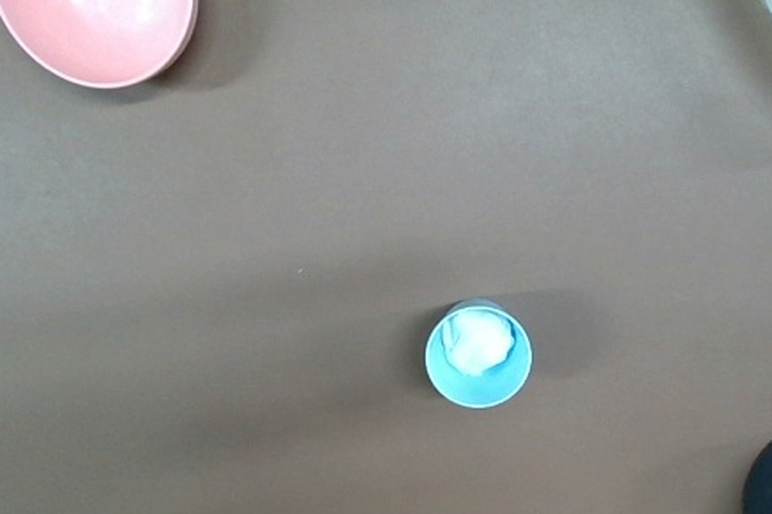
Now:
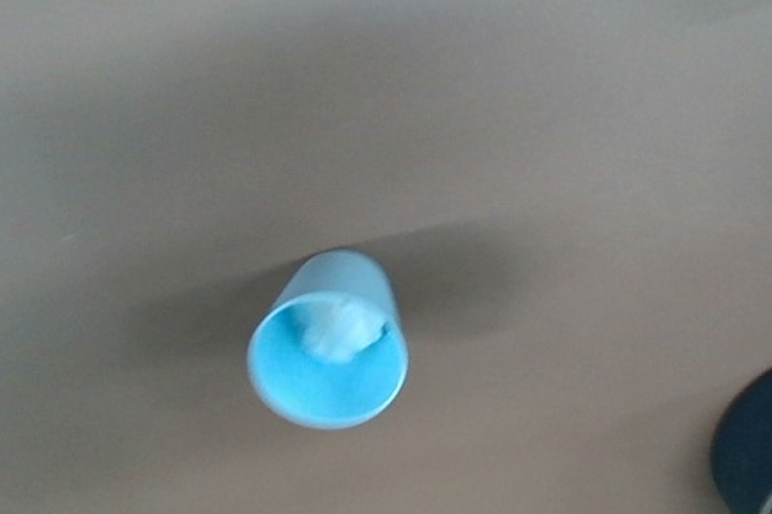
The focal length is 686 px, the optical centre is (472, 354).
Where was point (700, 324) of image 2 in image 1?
[735, 384]
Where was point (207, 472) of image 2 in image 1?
[345, 468]
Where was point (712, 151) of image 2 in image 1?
[744, 254]
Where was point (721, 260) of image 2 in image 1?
[751, 335]
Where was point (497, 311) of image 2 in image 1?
[585, 358]
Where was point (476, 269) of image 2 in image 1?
[573, 323]
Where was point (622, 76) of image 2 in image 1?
[685, 199]
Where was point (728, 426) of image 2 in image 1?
[756, 471]
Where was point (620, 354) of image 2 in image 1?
[674, 402]
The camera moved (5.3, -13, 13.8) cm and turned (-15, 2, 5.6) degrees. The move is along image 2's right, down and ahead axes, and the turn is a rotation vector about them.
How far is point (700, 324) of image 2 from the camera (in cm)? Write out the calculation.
Same point in image 1: (735, 384)
Lens distortion: small
Corrected for the turn = (735, 384) rotated by (15, -2, -5.6) degrees = (708, 178)
Shift in y = 178 - 324 = -146 px
Pixels from centre = 178 - 354 = -176 px
Depth = (focal length * move down - pixels from centre * move ahead) / shift = (686 * (-13) - (-176) * 13.8) / (-146) = (-8918 - (-2428.8)) / (-146) = -6489.2 / (-146) = 44.4 cm
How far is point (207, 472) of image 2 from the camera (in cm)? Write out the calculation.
Same point in image 1: (345, 468)
Lens distortion: small
Corrected for the turn = (345, 468) rotated by (15, -2, -5.6) degrees = (324, 301)
Shift in y = 301 - 472 = -171 px
Pixels from centre = 301 - 354 = -53 px
Depth = (focal length * move down - pixels from centre * move ahead) / shift = (686 * (-13) - (-53) * 13.8) / (-171) = (-8918 - (-731.4)) / (-171) = -8186.6 / (-171) = 47.9 cm
